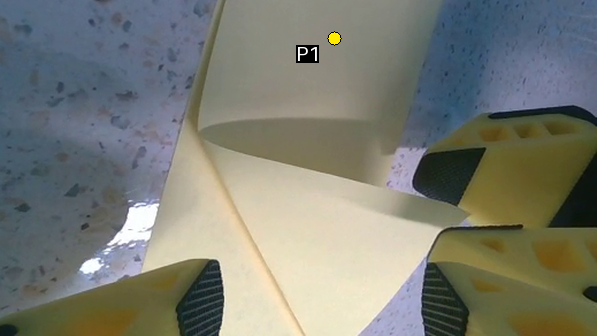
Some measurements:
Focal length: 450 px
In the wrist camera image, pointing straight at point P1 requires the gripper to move up.
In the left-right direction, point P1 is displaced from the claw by 0.3 centimetres to the right.
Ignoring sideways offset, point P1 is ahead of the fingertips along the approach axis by 5.9 centimetres.
